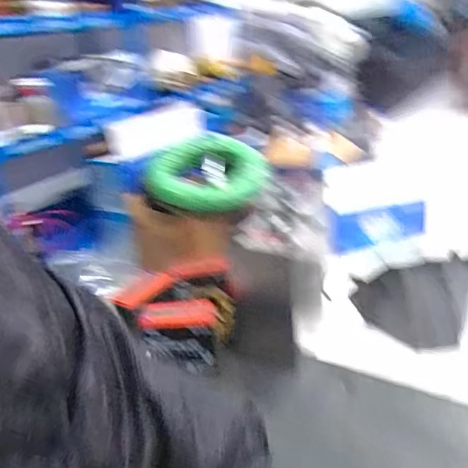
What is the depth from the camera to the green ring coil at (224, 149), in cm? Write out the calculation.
Edge pixels: (143, 174), (269, 173)
Physical span across the view ≈ 40.9 cm
Span in pixels = √((269 - 143)² + (174 - 173)²) = 126 px
Focal length ≈ 490 px
Depth = focal length × physical span / span in pixels = 490 × 40.9 / 126 = 159.1 cm
